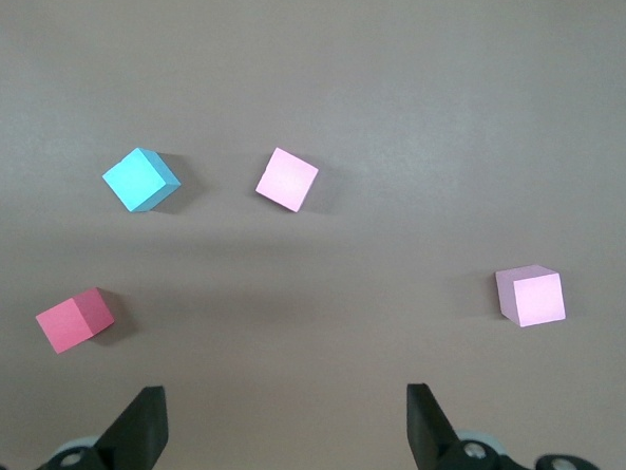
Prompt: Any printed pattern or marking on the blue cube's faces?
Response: No, its visible faces are plain blue with no markings.

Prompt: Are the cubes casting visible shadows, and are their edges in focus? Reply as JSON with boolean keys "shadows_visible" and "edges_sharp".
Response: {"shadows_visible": true, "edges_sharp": true}

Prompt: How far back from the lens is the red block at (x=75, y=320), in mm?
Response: roughly 539 mm

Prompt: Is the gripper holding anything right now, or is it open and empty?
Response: It's open and empty, with nothing between the two fingers.

